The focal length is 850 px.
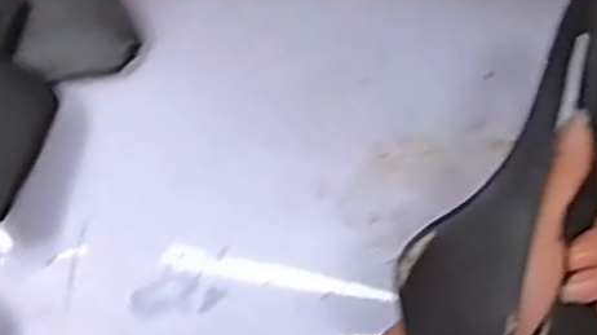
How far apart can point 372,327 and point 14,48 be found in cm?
27.6

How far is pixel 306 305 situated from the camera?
48.4 cm

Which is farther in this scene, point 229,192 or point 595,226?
point 229,192

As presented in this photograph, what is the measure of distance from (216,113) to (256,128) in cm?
2.7

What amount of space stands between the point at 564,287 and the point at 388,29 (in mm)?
201

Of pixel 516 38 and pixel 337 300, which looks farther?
pixel 516 38

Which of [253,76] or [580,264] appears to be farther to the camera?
[253,76]

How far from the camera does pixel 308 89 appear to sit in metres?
0.534

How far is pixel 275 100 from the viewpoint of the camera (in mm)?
533

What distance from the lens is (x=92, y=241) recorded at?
0.510m

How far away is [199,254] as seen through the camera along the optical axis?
0.506 meters

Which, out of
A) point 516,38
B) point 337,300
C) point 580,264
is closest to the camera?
point 580,264

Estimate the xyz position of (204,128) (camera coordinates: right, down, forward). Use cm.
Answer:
(-5.8, -2.4, 52.9)

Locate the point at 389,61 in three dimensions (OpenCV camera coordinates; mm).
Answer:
(58, -68, 540)

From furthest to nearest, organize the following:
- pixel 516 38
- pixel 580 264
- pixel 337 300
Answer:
1. pixel 516 38
2. pixel 337 300
3. pixel 580 264

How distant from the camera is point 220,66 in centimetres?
53.7

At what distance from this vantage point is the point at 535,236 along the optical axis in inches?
16.17

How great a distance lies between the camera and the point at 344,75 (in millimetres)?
538

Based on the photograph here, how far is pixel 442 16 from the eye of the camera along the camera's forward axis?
540 millimetres

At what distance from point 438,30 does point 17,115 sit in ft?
0.871

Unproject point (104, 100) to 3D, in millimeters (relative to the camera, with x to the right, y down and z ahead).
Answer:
(-120, -42, 530)

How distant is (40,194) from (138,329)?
0.102 metres

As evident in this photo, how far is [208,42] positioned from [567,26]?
8.78 inches
